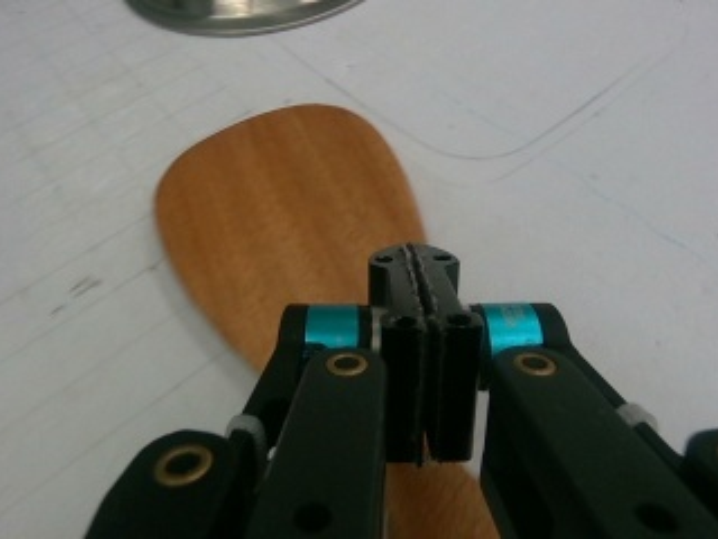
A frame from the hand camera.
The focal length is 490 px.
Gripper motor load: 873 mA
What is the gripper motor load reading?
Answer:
873 mA
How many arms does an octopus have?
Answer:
An octopus has eight arms.
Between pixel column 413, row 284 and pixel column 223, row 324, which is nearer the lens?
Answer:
Pixel column 413, row 284.
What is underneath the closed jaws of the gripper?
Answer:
A wooden utensil
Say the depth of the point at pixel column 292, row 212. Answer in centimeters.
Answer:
About 14.4cm.
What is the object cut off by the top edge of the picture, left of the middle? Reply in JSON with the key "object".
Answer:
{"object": "rounded shiny metal object"}
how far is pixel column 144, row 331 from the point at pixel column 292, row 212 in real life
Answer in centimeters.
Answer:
About 5.3cm.
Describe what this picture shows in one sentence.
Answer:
A black robot gripper with its jaws closed is held over a flat wooden utensil on a white, marked surface, with the edge of a shiny metal object at the top.
